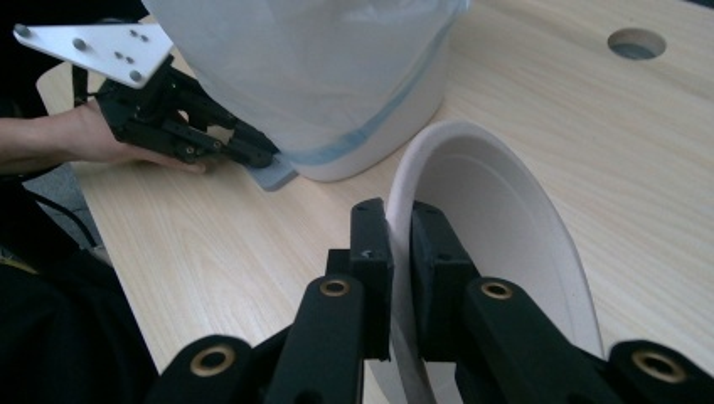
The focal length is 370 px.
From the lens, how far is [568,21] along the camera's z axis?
393mm

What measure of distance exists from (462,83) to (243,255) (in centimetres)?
26.9

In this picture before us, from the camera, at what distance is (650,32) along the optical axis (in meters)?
0.365

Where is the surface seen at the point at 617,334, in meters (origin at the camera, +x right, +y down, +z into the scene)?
(0.168, 0.085, 0.234)

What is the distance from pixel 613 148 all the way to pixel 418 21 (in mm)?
206

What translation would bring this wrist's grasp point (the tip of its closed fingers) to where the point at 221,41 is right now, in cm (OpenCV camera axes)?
(-7.5, -8.5, 6.6)

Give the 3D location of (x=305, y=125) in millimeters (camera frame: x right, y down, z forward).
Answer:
(-34, -52, 248)

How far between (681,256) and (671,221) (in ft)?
0.091

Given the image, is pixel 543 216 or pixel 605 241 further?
pixel 605 241

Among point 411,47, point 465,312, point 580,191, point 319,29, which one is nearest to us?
point 465,312

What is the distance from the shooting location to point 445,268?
0.074 meters

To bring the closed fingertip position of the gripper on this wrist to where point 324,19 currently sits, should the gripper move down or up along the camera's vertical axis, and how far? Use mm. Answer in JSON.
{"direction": "up", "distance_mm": 98}

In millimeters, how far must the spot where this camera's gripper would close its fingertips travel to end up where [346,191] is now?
216

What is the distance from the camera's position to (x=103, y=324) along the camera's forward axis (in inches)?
14.00

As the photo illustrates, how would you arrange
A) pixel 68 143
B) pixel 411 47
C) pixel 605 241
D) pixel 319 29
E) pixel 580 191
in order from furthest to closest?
pixel 68 143 > pixel 580 191 > pixel 605 241 > pixel 411 47 > pixel 319 29

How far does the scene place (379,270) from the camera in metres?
0.075

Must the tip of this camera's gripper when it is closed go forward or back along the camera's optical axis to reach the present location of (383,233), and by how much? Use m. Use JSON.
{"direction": "back", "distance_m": 0.026}

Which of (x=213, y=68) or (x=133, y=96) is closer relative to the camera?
(x=213, y=68)

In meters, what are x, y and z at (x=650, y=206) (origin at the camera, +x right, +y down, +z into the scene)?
(0.221, 0.003, 0.273)

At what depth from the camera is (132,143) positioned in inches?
11.91

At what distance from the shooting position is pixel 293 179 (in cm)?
34.3

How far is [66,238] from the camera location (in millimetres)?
564

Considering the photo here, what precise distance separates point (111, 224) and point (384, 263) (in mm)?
369

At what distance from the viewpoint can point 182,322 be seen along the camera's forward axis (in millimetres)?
287

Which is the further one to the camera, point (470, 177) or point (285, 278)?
point (285, 278)

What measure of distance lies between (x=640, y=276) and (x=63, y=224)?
5.079 ft

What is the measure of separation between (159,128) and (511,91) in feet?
1.045
